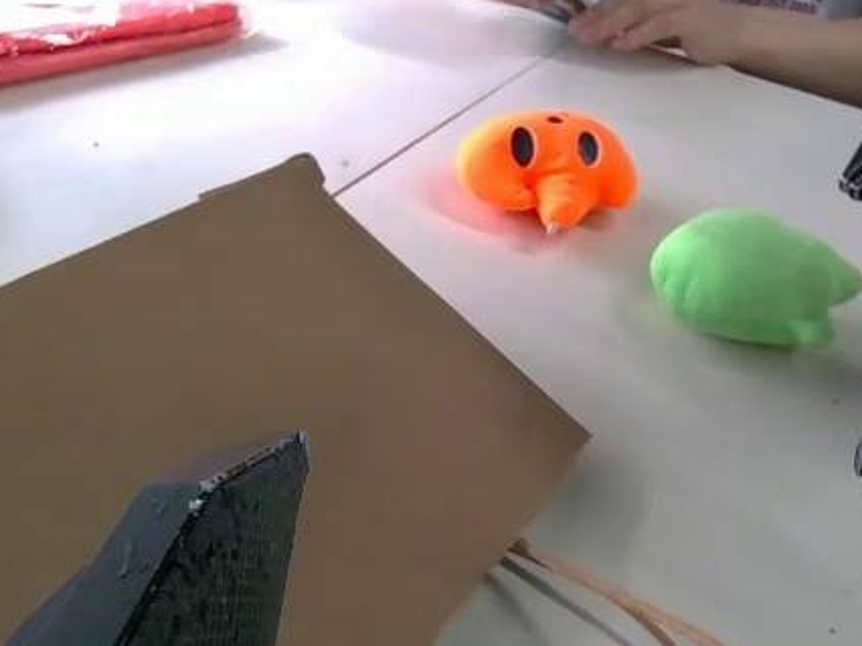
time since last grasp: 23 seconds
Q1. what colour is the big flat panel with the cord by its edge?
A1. plain brown

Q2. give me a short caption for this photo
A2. soft toys on a white table

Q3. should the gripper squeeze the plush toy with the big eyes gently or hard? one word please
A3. gently

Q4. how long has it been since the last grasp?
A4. it's been 23 seconds since the last grasp.

